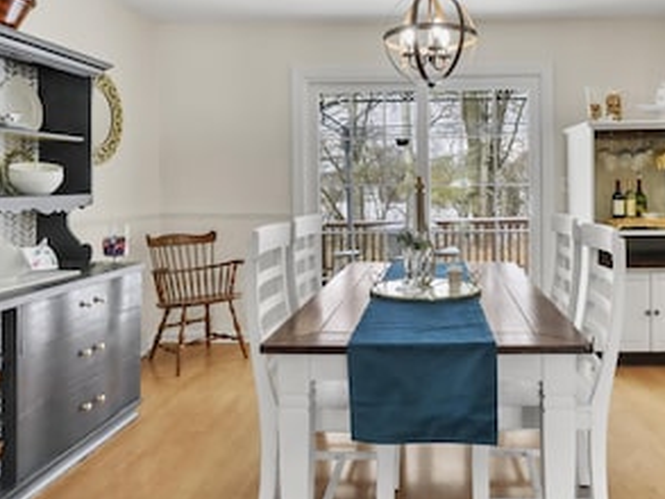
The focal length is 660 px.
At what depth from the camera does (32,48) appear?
9.71 feet

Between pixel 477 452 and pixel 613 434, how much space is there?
3.99 ft

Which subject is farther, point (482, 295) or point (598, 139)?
point (598, 139)

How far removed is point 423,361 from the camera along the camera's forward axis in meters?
1.80

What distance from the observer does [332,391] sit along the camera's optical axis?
2174mm

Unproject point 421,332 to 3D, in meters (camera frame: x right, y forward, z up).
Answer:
(0.26, 1.93, -0.23)

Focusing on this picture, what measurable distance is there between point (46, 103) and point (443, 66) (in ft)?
6.87

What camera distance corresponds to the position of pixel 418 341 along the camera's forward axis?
1.83m

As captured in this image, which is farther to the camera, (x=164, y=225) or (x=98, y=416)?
(x=164, y=225)

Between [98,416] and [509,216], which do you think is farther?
[509,216]

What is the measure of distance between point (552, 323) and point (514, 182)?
3.07 m

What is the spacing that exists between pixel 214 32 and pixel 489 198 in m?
2.42

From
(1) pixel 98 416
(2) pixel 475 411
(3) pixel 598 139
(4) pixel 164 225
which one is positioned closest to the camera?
(2) pixel 475 411

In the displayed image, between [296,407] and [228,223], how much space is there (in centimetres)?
342

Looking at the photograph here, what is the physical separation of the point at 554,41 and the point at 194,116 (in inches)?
109

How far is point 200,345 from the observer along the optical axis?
16.8 feet

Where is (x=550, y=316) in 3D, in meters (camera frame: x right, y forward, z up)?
(0.70, 2.07, -0.21)

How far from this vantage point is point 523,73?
472 centimetres

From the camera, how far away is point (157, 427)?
355 cm

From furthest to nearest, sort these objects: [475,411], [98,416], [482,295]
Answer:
[98,416] > [482,295] > [475,411]

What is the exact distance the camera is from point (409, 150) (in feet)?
16.3

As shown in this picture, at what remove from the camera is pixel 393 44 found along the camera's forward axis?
8.35 feet

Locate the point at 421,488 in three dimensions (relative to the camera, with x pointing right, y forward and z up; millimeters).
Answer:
(367, 2706, -940)
